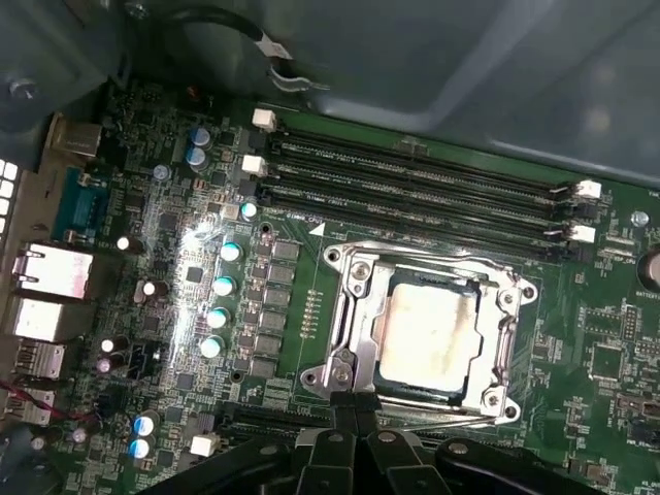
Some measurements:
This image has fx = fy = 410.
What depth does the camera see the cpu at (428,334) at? The camera is 0.181 m from the cpu at (428,334).
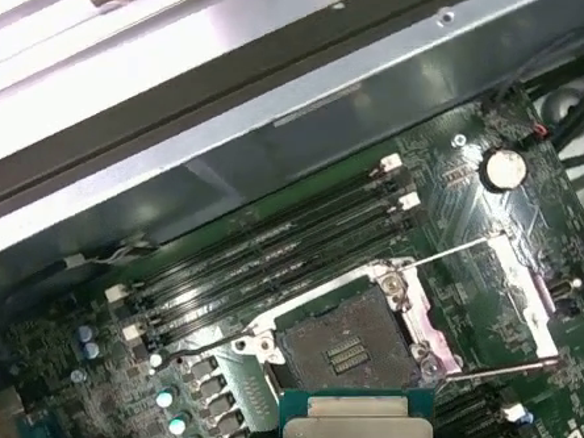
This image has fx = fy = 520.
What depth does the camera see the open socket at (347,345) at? The camera is 0.261 m from the open socket at (347,345).
